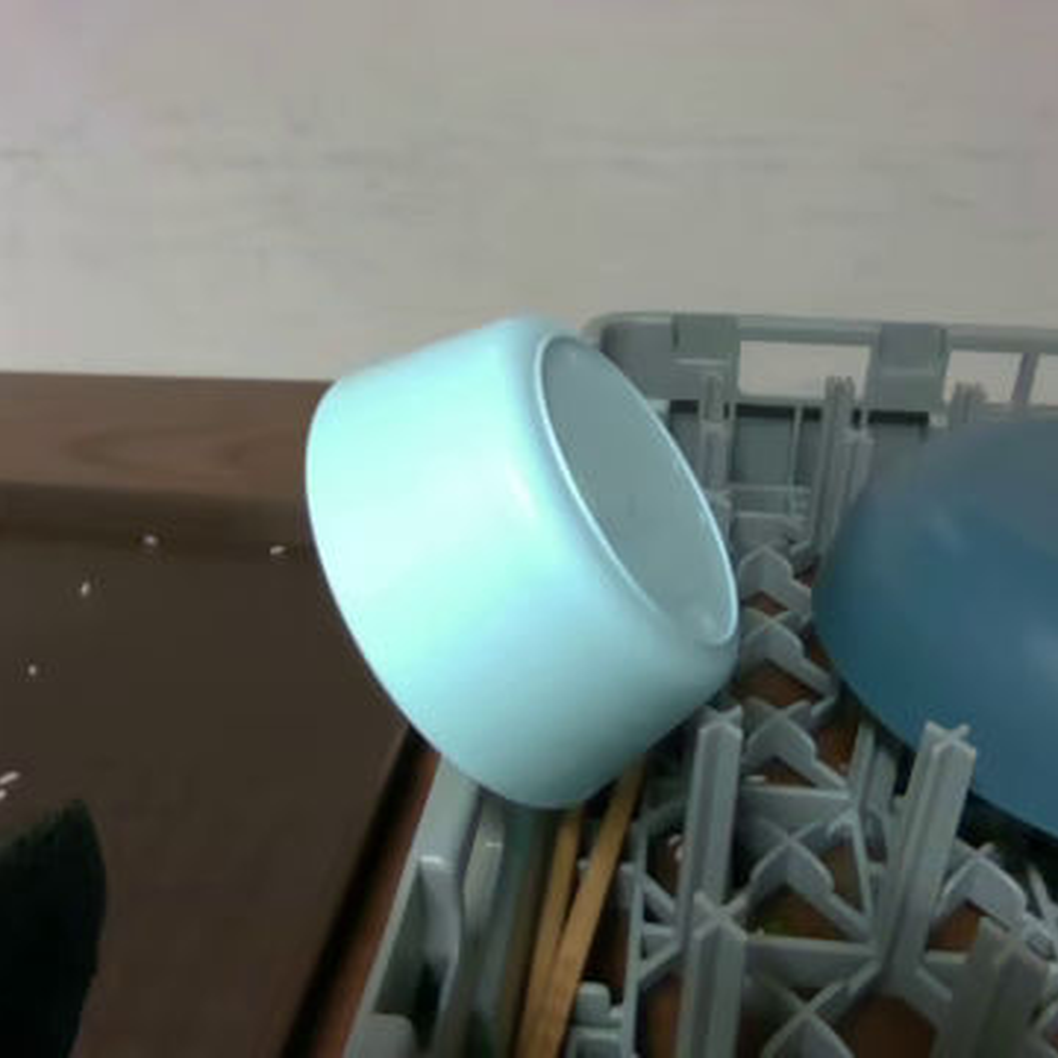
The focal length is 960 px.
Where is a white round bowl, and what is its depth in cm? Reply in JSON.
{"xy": [524, 559], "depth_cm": 18.5}
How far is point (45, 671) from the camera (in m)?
0.375
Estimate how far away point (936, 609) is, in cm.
25.5
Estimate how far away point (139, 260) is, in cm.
60.1
